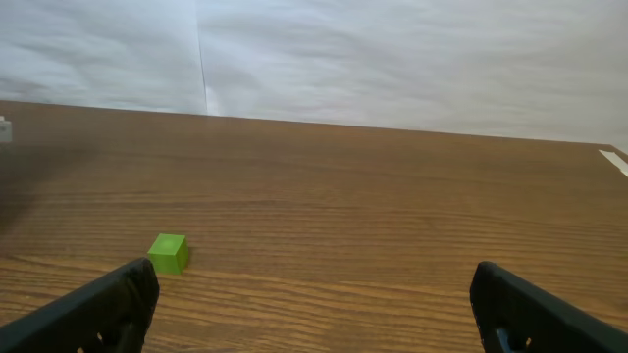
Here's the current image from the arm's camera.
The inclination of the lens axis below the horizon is 32°.
